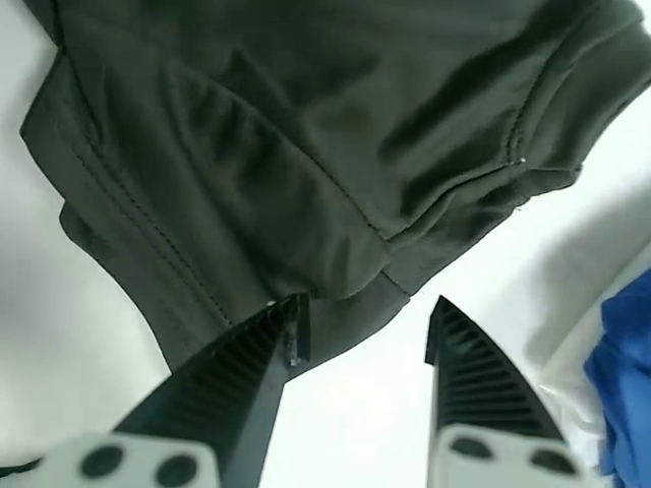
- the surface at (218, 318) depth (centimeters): 17.8
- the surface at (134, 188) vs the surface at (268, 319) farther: surface at (134, 188)
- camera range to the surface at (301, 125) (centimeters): 16.3
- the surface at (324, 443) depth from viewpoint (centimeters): 20.0
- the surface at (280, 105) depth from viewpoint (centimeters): 16.1
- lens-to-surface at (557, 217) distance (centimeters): 18.6
